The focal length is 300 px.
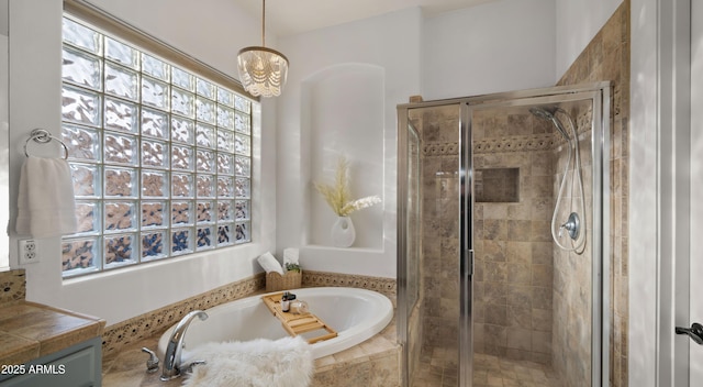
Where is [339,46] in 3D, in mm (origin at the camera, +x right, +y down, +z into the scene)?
(-105, -1341, 2758)

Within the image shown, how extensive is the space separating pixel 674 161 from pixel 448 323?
1.31 m

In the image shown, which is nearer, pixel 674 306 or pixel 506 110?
pixel 674 306

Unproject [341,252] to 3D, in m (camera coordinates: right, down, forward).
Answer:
(-0.09, 0.52, 2.68)

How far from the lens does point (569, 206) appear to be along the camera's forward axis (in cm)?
160

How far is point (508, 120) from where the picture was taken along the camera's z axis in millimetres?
1694

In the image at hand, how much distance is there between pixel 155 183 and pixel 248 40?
143 cm

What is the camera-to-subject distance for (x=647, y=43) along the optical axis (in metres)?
1.14

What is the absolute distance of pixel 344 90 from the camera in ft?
9.44

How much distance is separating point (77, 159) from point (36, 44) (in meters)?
0.52

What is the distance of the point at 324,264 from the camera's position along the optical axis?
2740 millimetres

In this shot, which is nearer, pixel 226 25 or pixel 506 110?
pixel 506 110

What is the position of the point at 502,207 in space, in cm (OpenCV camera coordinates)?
(89, 8, 178)

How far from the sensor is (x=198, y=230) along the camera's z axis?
222 centimetres

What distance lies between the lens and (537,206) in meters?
1.70

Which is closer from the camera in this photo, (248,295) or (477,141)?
(477,141)

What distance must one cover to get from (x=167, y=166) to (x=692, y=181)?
8.40ft

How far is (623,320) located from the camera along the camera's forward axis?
4.24 ft

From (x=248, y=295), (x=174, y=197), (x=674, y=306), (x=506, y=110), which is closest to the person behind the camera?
(x=674, y=306)

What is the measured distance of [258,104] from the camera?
9.00 ft

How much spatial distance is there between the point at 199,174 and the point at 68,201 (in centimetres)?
92

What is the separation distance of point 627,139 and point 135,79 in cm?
259

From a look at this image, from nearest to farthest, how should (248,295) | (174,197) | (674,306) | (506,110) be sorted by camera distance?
(674,306), (506,110), (174,197), (248,295)
